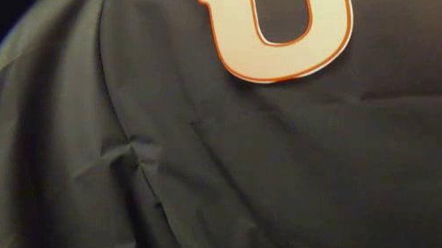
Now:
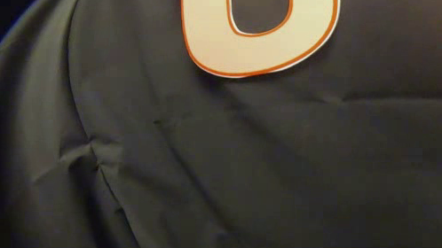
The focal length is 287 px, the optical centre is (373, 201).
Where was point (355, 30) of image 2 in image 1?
[367, 38]
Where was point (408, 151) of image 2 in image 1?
[421, 143]
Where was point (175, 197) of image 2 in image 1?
[209, 192]
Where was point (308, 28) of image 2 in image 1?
[327, 38]
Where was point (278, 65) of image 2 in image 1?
[303, 70]
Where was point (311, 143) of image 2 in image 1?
[335, 139]
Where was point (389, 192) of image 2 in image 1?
[405, 182]
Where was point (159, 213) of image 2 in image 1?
[194, 207]
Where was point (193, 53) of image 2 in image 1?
[225, 61]
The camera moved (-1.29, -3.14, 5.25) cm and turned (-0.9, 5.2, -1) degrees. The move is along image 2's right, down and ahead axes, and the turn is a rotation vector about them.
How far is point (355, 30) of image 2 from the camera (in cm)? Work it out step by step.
Same point in image 1: (367, 38)
Lens distortion: too large to triangulate
Estimated depth ≈ 31.3 cm
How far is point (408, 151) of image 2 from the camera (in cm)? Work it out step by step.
Same point in image 1: (421, 143)
Lens distortion: too large to triangulate
Estimated depth ≈ 41.9 cm
